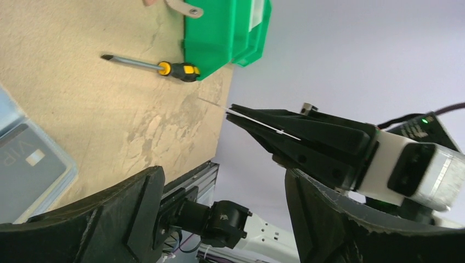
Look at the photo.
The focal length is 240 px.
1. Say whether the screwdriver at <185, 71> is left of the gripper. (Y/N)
Y
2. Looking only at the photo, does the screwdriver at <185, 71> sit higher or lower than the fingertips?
In the photo, the screwdriver at <185, 71> appears higher than the fingertips.
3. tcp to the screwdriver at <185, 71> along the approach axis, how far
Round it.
It's 22 centimetres.
